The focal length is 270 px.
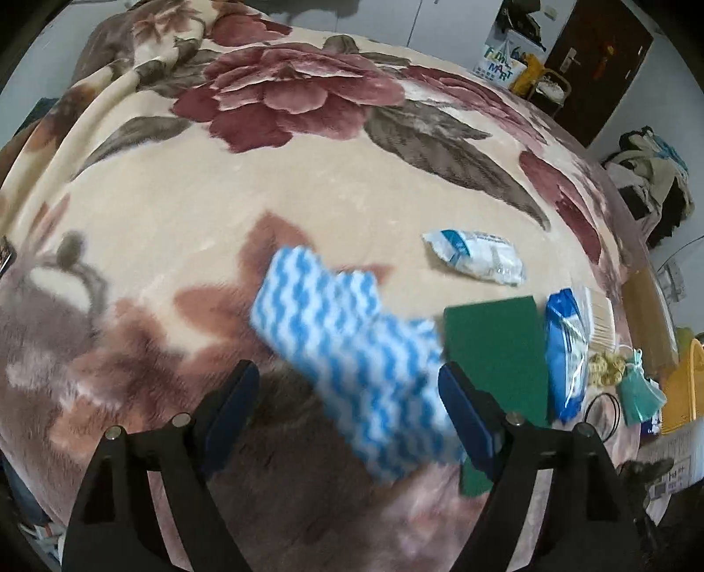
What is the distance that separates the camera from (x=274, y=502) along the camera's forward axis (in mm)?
120

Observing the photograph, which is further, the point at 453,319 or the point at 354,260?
the point at 354,260

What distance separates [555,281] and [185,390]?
1.164 feet

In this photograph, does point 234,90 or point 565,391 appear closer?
point 565,391

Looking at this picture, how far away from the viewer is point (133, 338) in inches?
5.69

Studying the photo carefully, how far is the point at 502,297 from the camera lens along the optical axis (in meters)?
0.21

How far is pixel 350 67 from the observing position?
0.45 m

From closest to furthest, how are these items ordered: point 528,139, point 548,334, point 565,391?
point 565,391
point 548,334
point 528,139

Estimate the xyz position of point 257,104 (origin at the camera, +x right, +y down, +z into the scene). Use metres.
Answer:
(-0.157, -0.317, 0.352)

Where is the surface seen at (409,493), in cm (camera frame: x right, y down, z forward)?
(3.9, 13.3, 14.1)

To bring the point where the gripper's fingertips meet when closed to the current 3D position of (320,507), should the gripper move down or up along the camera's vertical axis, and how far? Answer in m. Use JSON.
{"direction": "down", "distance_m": 0.095}

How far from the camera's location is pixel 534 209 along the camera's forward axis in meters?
0.29

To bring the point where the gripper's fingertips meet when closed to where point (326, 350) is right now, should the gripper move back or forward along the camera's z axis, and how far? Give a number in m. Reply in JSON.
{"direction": "forward", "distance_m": 0.021}

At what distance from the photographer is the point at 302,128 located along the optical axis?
12.83 inches

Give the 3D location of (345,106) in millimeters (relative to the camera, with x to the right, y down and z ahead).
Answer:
(-10, -308, 368)

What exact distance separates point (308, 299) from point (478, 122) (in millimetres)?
488

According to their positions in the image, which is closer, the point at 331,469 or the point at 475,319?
the point at 331,469

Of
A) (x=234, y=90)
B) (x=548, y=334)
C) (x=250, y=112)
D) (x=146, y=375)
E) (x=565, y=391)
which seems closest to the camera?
(x=146, y=375)

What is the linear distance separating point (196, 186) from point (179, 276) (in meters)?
0.12

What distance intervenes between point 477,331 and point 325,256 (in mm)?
131

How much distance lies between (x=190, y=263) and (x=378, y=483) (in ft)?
0.69

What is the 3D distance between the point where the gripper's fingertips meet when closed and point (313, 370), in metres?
0.03

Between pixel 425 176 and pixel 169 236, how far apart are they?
289 millimetres

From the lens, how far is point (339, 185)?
0.889 feet

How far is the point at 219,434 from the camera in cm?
7.1

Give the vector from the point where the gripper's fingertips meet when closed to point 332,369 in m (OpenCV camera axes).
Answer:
(-0.010, 0.008, 0.018)

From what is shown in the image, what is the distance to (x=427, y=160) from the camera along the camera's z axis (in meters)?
0.32
